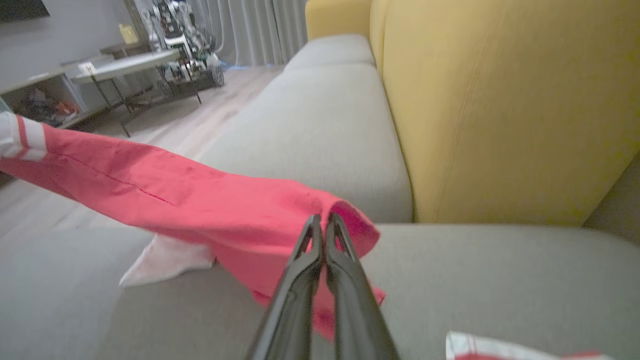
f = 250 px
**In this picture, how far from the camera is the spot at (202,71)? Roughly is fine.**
2.55 metres

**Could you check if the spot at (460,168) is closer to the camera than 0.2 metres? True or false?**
False

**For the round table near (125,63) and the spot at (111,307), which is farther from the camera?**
The round table near (125,63)

